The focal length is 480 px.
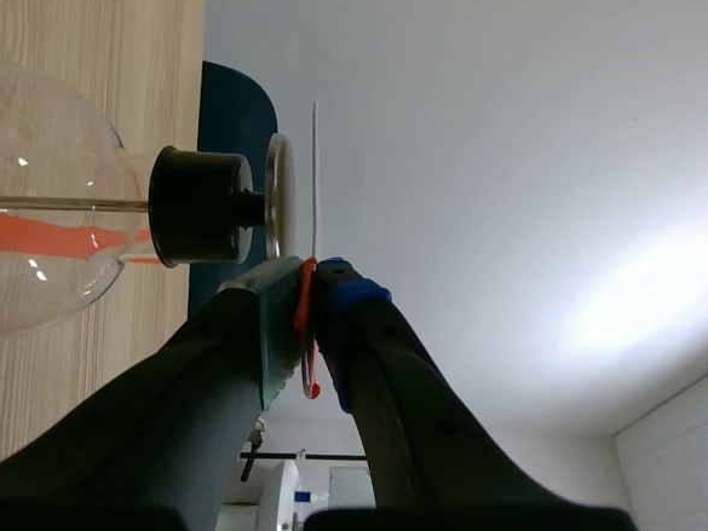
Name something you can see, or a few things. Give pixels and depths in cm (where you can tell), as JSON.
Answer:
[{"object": "cap", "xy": [277, 205]}, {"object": "wall", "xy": [565, 277], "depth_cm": 147.3}]

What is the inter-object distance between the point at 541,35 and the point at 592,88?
17.8cm

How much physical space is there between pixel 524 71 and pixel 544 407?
68.24 inches

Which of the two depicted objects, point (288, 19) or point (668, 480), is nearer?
point (288, 19)

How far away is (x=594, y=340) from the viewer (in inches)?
69.13

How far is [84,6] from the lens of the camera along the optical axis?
307mm

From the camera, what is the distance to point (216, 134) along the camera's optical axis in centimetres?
60.7

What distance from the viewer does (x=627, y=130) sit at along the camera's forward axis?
1.060 meters

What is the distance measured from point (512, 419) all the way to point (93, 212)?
249.8cm

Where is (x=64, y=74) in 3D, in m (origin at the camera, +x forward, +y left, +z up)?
(0.290, 0.180, 0.119)

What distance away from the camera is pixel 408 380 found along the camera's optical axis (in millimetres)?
76

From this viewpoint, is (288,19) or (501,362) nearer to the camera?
(288,19)

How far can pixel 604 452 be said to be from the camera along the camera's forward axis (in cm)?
245.2

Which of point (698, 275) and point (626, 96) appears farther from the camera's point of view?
point (698, 275)

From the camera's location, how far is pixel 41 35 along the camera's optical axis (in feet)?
0.874

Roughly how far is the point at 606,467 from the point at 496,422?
2.066 feet

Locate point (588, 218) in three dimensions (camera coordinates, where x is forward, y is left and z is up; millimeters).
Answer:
(1273, -635, 127)

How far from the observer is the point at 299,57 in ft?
3.110
